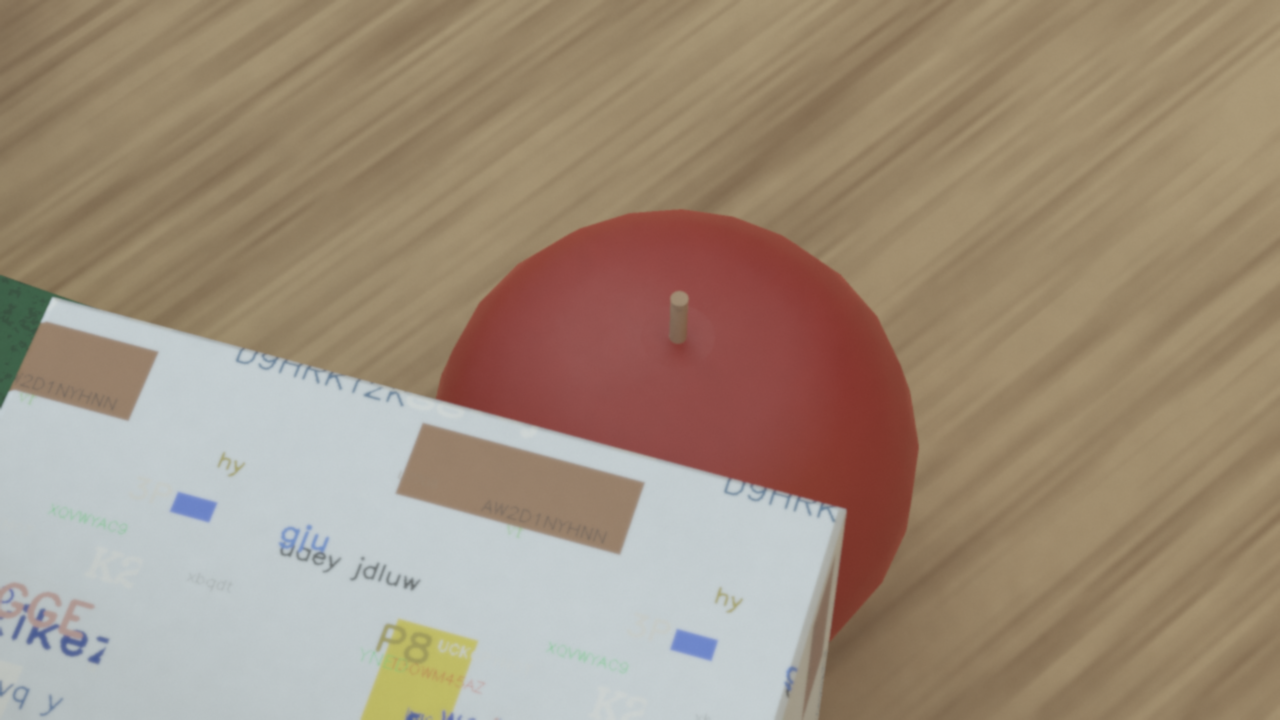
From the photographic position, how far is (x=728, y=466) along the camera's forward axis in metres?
0.475

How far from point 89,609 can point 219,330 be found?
0.634 ft

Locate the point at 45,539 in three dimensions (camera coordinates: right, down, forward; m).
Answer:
(-0.066, 0.020, 0.375)

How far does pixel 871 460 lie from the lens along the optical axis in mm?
487

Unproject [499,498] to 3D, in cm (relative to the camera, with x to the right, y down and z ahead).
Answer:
(-1.6, 1.6, 37.8)

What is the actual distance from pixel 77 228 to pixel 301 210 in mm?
38

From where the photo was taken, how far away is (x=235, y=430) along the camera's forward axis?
38.2cm

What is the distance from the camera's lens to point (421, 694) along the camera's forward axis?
0.365 meters

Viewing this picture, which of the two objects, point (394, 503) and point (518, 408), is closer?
point (394, 503)

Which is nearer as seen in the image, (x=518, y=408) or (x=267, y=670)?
(x=267, y=670)

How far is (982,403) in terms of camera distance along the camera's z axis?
555 millimetres

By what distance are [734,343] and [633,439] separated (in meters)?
0.021

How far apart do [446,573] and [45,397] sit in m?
0.052

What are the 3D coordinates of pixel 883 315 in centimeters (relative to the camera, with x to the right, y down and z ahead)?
(4.1, -0.7, 56.4)

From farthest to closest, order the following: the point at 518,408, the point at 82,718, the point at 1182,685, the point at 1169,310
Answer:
the point at 1169,310 > the point at 1182,685 > the point at 518,408 > the point at 82,718

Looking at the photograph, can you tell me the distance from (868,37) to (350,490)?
9.36 inches

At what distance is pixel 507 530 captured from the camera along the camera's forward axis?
14.80 inches

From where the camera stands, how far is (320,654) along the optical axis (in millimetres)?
368

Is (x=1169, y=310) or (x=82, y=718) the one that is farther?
(x=1169, y=310)

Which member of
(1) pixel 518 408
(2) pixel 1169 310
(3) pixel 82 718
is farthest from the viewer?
(2) pixel 1169 310

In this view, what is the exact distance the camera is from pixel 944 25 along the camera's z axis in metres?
0.595

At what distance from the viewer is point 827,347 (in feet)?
1.597
